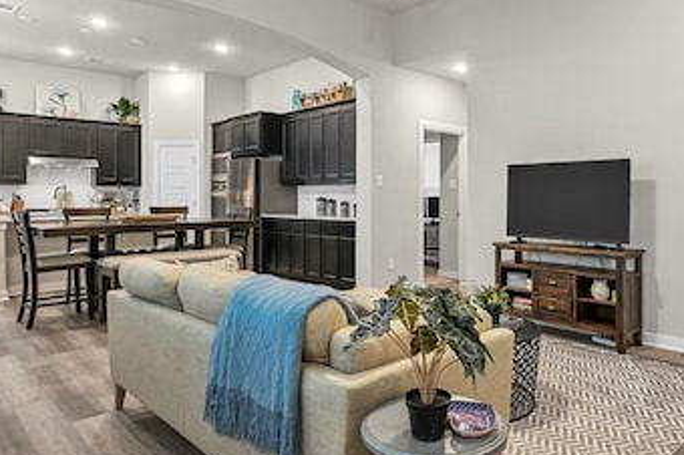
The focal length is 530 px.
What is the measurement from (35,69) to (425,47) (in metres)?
6.26

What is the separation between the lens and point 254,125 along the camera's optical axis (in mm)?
7924

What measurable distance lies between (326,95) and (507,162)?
3115mm

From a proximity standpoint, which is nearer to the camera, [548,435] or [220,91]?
[548,435]

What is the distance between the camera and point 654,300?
3.80 meters

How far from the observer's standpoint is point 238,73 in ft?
29.7

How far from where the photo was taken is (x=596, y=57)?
4104 mm

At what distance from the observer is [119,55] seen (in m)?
8.10

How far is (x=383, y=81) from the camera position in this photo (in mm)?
5983

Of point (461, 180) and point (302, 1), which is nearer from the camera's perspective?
point (302, 1)

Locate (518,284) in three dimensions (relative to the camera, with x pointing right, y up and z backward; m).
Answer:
(1.61, -0.51, -4.56)

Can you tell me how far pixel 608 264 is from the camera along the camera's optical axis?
393 centimetres

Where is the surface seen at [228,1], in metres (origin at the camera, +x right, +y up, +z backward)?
(-0.95, 2.00, -4.78)

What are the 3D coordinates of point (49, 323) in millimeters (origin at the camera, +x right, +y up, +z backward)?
(-2596, -855, -5420)

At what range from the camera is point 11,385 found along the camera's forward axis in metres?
3.71

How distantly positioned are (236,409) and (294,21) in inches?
163

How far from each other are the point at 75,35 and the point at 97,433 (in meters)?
5.91

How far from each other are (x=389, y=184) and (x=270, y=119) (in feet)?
8.44

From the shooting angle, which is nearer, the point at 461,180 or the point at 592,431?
the point at 592,431

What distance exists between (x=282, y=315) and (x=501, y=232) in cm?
364

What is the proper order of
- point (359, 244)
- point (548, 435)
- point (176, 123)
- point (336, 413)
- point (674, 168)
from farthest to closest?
point (176, 123) → point (359, 244) → point (674, 168) → point (548, 435) → point (336, 413)

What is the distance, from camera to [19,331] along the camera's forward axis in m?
5.12

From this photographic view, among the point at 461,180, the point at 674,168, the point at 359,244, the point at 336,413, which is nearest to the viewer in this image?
the point at 336,413
